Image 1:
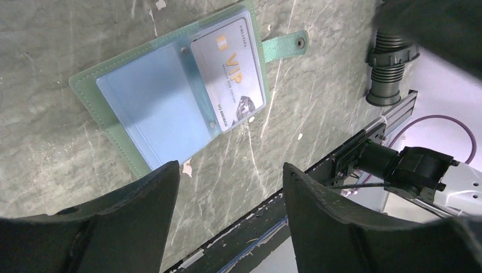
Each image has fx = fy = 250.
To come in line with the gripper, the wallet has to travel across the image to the right.
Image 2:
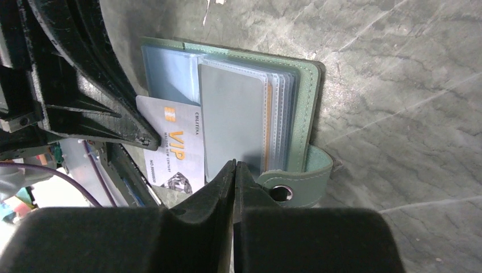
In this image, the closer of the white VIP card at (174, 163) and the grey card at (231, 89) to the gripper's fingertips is the grey card.
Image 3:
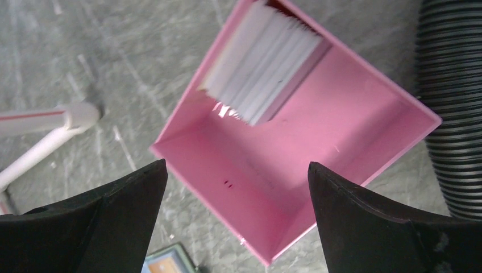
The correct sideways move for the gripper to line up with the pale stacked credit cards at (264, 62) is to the right.
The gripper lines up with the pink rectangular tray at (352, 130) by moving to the right.
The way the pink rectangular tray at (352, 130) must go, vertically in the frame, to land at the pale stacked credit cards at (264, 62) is up.
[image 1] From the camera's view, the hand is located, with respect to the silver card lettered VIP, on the right.
